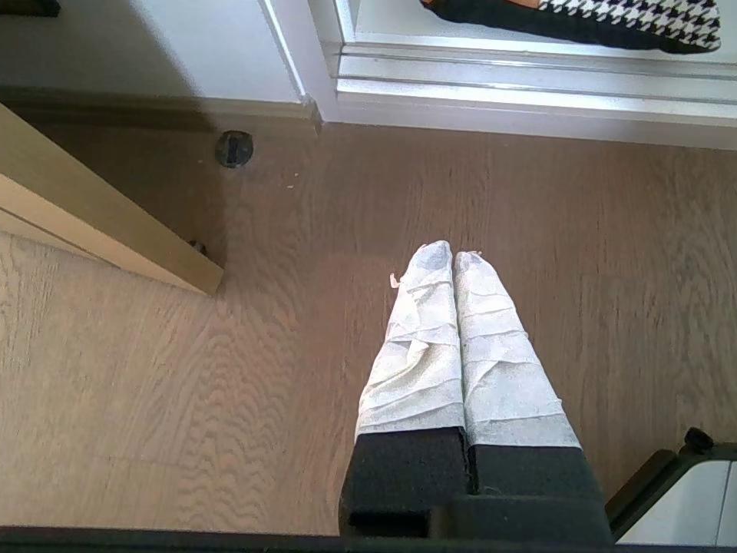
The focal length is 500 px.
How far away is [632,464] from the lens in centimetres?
64.3

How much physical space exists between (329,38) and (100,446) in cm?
66.6

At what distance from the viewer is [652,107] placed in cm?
70.4

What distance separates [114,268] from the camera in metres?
0.80

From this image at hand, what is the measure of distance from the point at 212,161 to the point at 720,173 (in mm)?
806

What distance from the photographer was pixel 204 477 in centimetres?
70.6

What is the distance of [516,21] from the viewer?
0.70 metres

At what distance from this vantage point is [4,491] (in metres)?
0.73

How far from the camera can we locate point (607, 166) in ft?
2.50

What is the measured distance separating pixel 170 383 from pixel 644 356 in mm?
683

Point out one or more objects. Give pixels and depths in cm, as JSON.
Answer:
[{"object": "white skirting board", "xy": [295, 51], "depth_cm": 66.8}, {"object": "floor", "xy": [637, 254], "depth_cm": 72.0}]

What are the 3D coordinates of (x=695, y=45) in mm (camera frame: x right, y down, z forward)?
(439, -310, 642)

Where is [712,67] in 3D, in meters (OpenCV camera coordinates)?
(0.513, -0.311, 0.712)

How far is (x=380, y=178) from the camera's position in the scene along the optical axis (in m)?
0.80

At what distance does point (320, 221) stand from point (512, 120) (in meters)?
0.34
